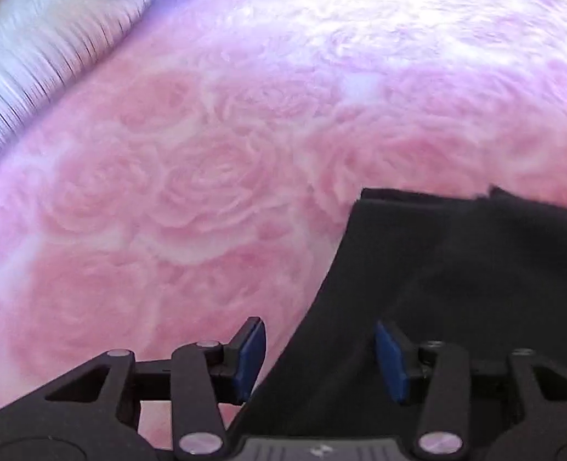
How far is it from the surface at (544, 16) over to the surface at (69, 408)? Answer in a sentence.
The estimated distance from the surface at (69, 408) to the surface at (544, 16) is 512 mm.

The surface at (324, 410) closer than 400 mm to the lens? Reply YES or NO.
YES.

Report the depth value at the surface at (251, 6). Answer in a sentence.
The camera is separated from the surface at (251, 6) by 512 mm.

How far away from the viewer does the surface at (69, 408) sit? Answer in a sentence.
The surface at (69, 408) sits 66 mm from the camera.

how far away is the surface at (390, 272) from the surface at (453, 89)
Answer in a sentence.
From the surface at (453, 89) to the surface at (390, 272) it is 184 mm.

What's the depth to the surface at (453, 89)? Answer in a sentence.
The surface at (453, 89) lies at roughly 290 mm from the camera.

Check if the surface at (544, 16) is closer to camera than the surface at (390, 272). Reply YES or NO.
NO.

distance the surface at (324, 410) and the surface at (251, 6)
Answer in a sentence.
The distance of the surface at (324, 410) from the surface at (251, 6) is about 530 mm.

